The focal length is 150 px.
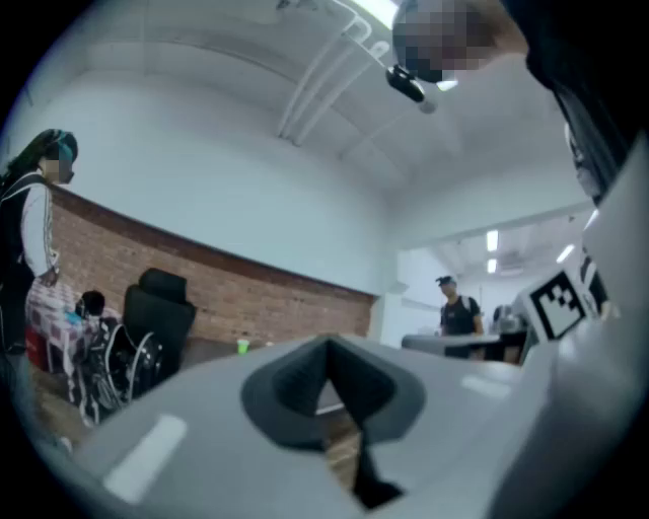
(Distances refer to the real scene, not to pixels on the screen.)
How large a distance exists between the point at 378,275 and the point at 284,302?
4.020 ft

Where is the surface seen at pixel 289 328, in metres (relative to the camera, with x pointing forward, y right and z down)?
(1.235, -0.299, 0.601)

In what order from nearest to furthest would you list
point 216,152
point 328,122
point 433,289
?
1. point 216,152
2. point 328,122
3. point 433,289

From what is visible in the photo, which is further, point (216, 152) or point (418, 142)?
point (418, 142)

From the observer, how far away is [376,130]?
135.0 cm

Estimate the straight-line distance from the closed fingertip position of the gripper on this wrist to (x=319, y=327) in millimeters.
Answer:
1438

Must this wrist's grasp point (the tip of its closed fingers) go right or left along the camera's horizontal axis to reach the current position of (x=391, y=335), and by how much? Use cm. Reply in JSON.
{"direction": "right", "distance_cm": 87.8}

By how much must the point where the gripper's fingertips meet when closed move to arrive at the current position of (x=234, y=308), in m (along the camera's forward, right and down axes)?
(0.905, -0.673, 0.314)

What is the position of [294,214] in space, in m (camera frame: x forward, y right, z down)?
(1.297, -0.260, -0.395)

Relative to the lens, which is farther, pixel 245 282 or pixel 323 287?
pixel 323 287

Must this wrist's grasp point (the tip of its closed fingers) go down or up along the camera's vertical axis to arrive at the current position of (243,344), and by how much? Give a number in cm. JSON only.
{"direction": "down", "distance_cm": 49.1}

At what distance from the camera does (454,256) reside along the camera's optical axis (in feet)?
13.244

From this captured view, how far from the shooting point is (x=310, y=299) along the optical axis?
4.613 feet

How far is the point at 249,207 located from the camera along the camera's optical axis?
107.2 cm

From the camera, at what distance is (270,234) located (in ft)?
3.742

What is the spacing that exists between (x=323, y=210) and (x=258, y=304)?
3.513 feet

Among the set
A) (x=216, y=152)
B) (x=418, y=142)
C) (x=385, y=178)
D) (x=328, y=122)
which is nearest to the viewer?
(x=216, y=152)

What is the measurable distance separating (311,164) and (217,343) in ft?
6.044

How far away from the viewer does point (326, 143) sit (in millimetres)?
1678

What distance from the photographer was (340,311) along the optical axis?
1595mm

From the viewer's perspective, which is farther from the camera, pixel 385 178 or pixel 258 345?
pixel 385 178

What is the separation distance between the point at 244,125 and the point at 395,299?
268.8cm

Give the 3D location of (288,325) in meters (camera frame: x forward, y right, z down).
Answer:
(1.235, -0.307, 0.573)

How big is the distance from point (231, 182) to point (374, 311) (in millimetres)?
2057

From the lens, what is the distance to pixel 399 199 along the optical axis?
2201 millimetres

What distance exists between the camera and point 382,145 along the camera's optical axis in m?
1.696

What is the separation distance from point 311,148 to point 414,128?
130.1cm
